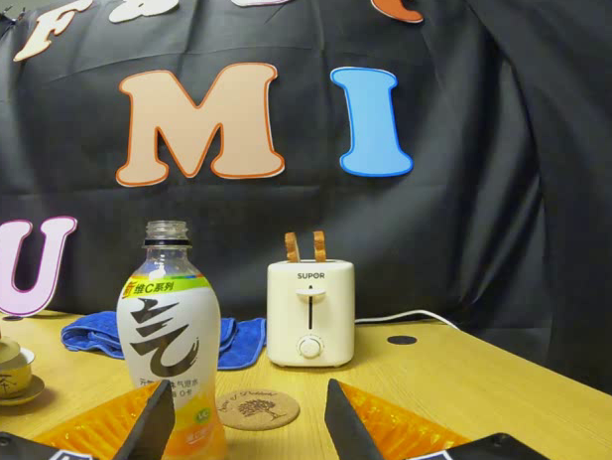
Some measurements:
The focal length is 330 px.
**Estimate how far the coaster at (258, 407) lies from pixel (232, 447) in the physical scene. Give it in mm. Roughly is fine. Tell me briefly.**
Close to 85 millimeters.

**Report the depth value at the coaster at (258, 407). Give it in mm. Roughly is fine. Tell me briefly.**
It's about 306 millimeters away.

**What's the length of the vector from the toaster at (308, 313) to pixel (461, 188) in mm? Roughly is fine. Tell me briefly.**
It's about 613 millimeters.

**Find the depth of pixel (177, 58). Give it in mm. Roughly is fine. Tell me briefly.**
Pixel (177, 58) sits about 748 millimeters away.

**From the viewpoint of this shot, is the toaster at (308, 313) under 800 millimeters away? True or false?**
True.

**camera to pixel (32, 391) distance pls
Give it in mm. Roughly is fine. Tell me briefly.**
Somewhere near 216 millimeters.

